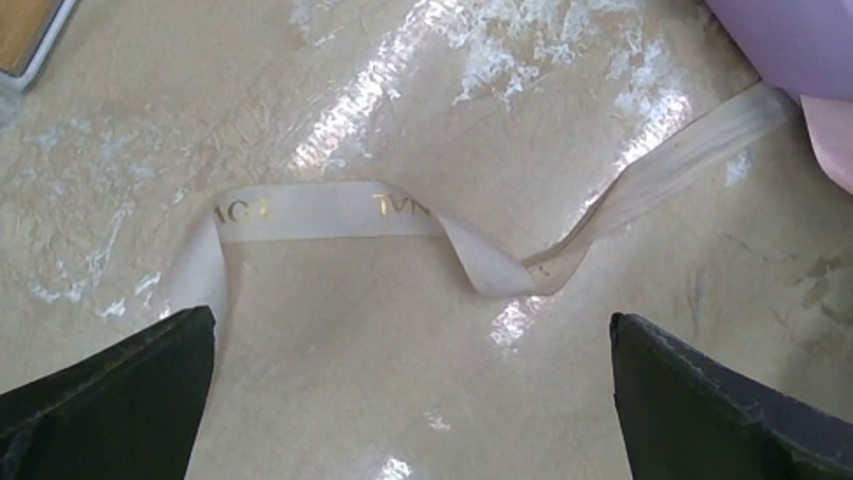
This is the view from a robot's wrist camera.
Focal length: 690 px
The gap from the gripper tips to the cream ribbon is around sixteen centimetres.
